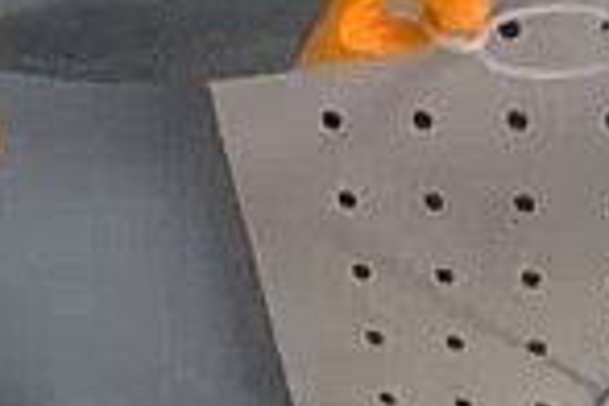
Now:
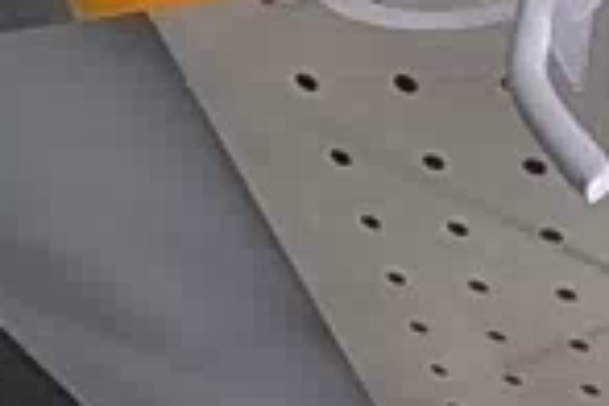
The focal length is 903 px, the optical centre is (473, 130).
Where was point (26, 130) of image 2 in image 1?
[36, 262]
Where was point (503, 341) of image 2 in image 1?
out of view
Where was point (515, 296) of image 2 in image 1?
out of view
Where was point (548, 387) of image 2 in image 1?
out of view
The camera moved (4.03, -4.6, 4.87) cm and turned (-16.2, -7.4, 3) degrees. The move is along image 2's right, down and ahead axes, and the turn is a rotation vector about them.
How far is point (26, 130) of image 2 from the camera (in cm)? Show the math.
Same point in image 1: (36, 262)
Lens distortion: small
Corrected for the turn = (36, 262) rotated by (16.2, 7.4, -3) degrees = (175, 23)
Shift in x = 175 - 26 = 149 px
Pixels from centre = 175 - 473 = -298 px
Depth = (focal length × move right - pixels from centre × move ahead) / shift = (903 × 4.03 - (-298) × 4.87) / 149 = (3639.09 - (-1451.26)) / 149 = 5090.35 / 149 = 34.2 cm
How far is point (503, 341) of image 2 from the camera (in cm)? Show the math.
Same point in image 1: out of view, so can't triangulate
Depth ≈ 30.8 cm
